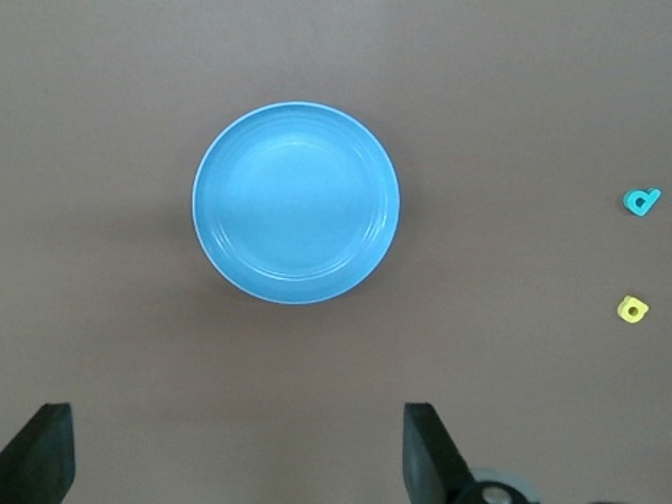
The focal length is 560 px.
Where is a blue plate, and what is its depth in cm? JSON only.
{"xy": [294, 186], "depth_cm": 55.1}
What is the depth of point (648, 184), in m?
0.56
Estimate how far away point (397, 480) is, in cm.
61.8
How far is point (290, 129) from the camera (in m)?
0.54
